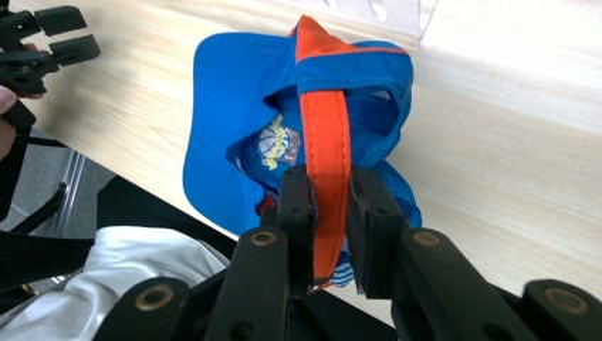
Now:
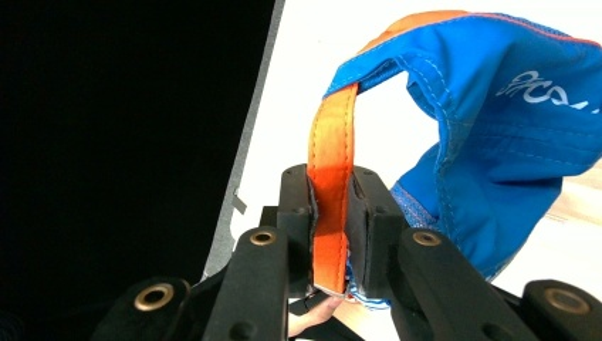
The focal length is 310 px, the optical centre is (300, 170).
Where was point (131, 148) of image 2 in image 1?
out of view
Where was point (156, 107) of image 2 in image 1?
out of view
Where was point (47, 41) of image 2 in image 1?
out of view
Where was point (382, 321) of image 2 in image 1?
[166, 175]
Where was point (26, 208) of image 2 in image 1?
out of view
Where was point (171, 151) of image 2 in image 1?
out of view
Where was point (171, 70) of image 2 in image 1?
out of view
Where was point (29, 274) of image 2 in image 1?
out of view
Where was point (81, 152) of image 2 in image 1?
out of view
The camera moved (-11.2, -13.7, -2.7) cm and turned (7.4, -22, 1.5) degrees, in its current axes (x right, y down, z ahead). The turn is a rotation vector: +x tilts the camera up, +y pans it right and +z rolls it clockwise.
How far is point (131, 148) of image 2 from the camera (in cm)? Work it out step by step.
Same point in image 1: out of view, so can't triangulate
Estimated depth ≈ 104.2 cm
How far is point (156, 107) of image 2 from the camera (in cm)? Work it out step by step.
Same point in image 1: out of view, so can't triangulate
Estimated depth ≈ 104.1 cm
